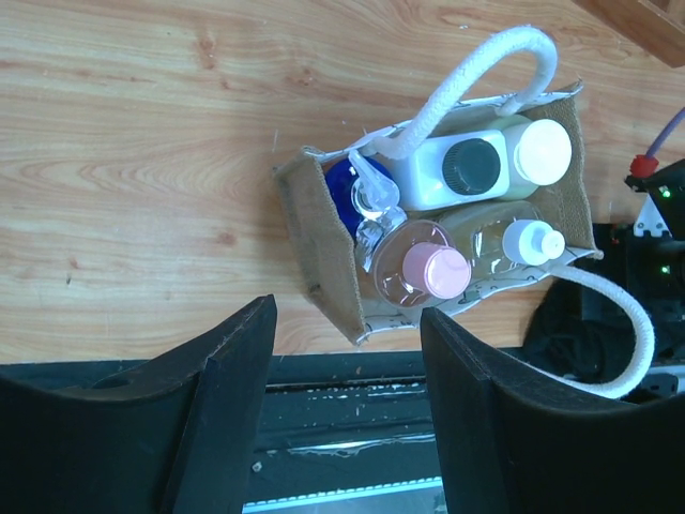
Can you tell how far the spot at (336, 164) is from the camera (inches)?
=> 11.0 in.
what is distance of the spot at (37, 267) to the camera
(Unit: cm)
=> 35.3 cm.
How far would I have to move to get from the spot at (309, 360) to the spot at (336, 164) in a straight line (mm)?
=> 234 mm.
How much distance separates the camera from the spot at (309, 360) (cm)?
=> 43.8 cm.
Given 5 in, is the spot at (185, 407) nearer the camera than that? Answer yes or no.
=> Yes.
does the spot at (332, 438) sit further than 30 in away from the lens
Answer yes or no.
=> No.
